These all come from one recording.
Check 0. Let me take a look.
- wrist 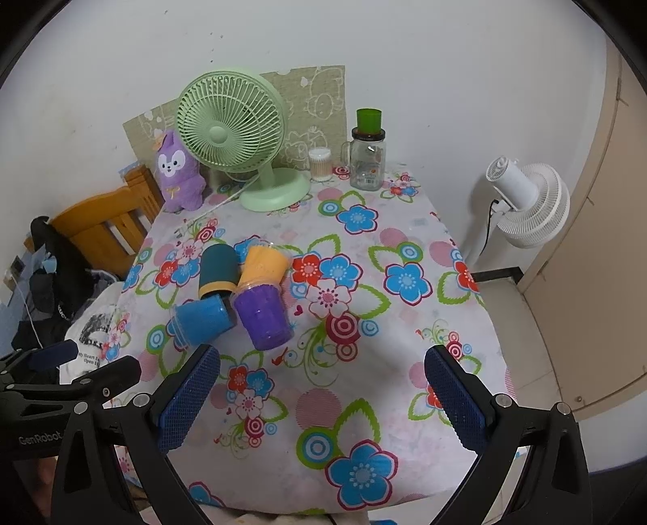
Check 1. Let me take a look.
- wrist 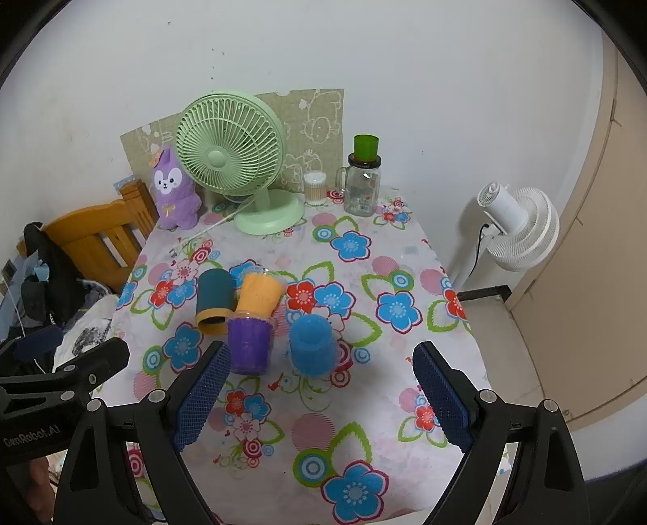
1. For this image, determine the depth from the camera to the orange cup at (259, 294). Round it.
I'd say 14 inches.
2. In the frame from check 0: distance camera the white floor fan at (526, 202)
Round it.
The depth is 20 inches.
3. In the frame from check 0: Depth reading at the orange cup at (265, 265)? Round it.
Roughly 14 inches from the viewpoint.
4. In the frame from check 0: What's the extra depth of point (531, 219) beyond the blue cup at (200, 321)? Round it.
I'd say 7 inches.
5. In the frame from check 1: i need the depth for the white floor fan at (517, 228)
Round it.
About 22 inches from the camera.
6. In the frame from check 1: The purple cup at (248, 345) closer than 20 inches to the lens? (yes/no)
Yes.
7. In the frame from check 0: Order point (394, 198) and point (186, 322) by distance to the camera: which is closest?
Going with point (186, 322).
